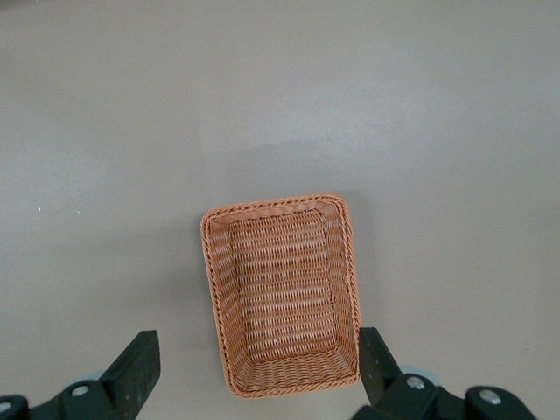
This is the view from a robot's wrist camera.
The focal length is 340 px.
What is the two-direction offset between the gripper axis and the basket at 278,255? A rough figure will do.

right 9 mm and down 71 mm

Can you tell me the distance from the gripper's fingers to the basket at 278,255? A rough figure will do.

444 mm

